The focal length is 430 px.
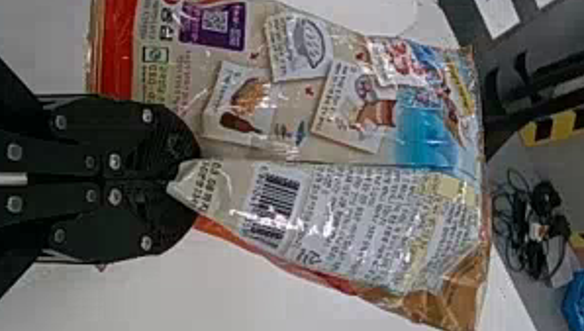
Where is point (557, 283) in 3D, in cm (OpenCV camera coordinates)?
(126.8, 56.2, 189.9)

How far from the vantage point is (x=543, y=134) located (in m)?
1.987

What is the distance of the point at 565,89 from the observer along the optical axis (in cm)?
242.8

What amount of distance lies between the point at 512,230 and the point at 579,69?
76.8 centimetres

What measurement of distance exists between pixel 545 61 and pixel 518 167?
887mm

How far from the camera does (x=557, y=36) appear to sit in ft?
8.638

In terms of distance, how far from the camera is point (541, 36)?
8.156 ft

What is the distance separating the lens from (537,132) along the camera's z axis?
201.3 cm

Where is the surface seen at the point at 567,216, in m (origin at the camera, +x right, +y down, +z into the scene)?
(1.419, 0.262, 2.055)

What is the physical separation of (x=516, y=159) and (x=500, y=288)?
1719 mm

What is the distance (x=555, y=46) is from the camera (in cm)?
257.2

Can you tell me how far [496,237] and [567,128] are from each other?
64.8 cm

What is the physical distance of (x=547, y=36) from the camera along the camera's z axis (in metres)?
2.537

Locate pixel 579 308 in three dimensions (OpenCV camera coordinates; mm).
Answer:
(1387, 692, 1906)

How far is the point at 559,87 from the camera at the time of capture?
95.80 inches

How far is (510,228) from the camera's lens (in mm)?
1834
